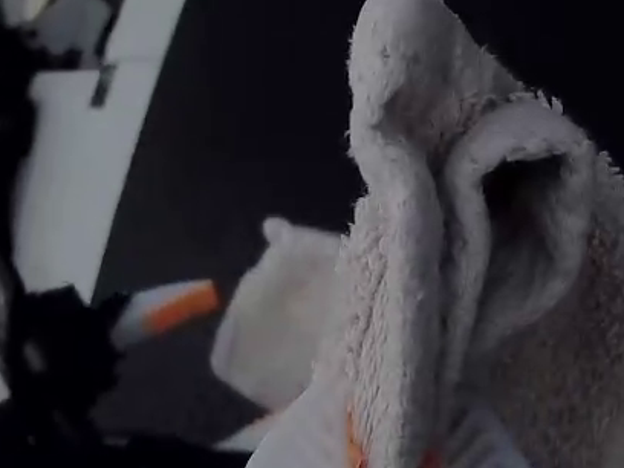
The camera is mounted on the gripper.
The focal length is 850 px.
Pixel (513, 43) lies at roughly 13.8 in from the camera.
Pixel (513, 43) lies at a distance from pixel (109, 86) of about 18.8 in.
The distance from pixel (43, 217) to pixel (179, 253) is 12.8 in.
